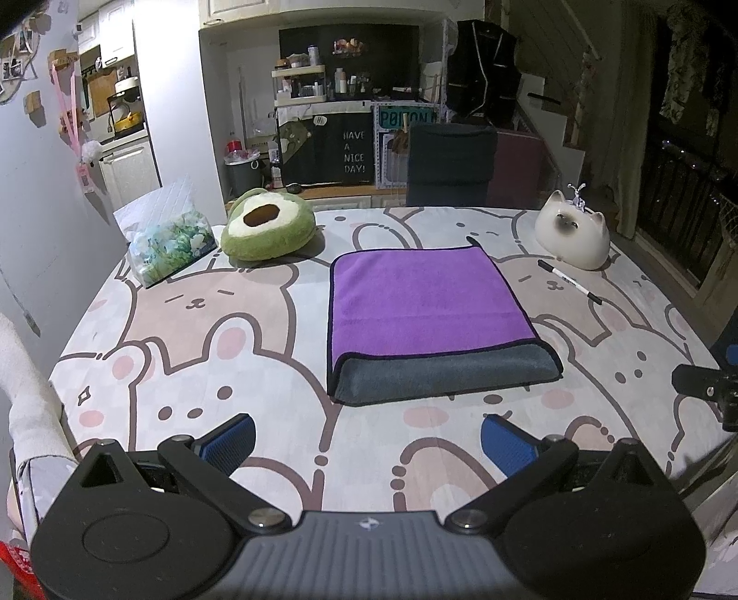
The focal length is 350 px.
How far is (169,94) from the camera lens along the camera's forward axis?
56.06 inches

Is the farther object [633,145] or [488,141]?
[633,145]

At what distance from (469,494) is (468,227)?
0.551 metres

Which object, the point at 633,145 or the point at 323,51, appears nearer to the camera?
the point at 323,51

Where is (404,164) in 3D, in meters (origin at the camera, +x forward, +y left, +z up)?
(1.997, -0.233, 1.108)

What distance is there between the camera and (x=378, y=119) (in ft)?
5.861

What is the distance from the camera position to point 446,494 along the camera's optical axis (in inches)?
11.85

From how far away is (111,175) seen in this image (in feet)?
5.581

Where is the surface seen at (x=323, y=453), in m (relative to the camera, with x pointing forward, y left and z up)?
(0.336, 0.046, -0.118)

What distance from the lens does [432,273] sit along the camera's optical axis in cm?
54.9

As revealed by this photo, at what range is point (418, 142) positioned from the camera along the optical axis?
1.144m

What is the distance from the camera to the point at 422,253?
596mm

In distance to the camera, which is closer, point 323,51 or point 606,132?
point 323,51

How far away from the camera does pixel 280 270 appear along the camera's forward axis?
57.0cm

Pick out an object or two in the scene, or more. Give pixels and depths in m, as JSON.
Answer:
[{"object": "avocado plush", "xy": [267, 226], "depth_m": 0.534}, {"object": "ceramic cat", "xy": [574, 235], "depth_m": 0.553}, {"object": "bag", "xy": [166, 244], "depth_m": 0.550}, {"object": "table", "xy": [184, 369], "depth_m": 0.412}, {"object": "dark chair", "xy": [449, 166], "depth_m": 1.236}, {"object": "marker pen", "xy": [567, 279], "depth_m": 0.547}]

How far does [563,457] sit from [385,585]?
0.063m

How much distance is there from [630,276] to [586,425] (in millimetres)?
444

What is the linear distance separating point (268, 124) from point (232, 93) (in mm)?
371
